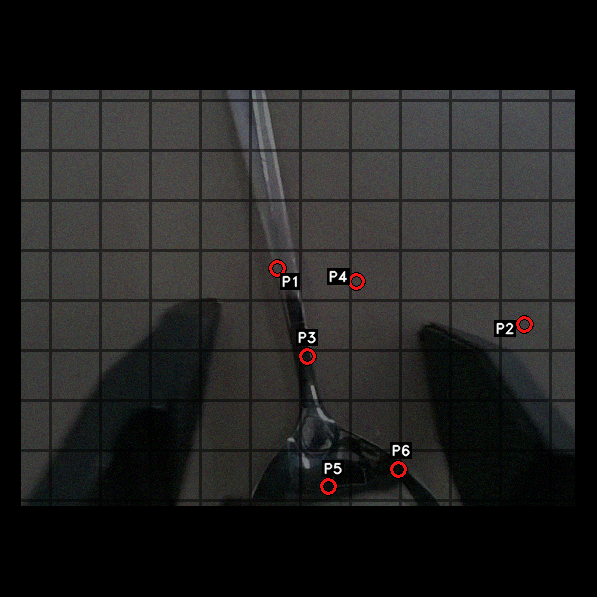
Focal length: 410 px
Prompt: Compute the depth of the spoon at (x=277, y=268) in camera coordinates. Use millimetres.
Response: 106

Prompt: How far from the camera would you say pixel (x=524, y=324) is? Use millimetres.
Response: 106

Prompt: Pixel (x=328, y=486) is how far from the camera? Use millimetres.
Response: 92

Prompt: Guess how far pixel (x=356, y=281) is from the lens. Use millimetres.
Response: 107

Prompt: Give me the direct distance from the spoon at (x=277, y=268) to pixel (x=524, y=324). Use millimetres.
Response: 64

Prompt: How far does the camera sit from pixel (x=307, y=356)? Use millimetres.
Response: 102

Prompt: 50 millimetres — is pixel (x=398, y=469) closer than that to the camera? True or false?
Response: false

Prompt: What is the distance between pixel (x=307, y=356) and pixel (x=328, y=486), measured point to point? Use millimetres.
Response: 30

